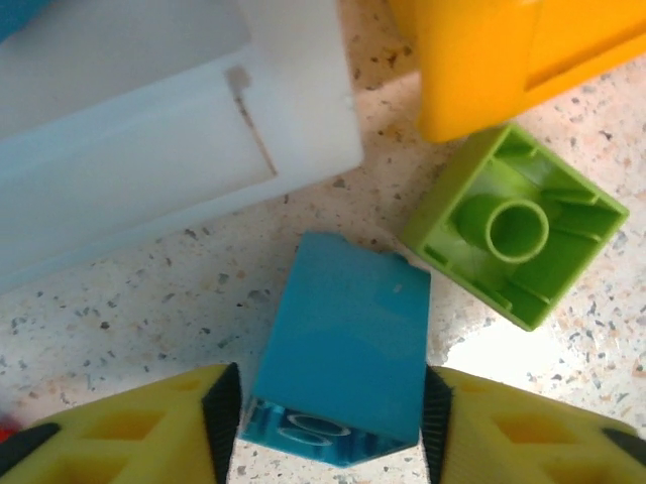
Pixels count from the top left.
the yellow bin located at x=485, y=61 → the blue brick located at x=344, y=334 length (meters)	0.053
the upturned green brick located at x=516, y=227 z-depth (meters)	0.086
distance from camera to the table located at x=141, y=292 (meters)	0.104
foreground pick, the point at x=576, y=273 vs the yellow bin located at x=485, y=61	yellow bin located at x=485, y=61
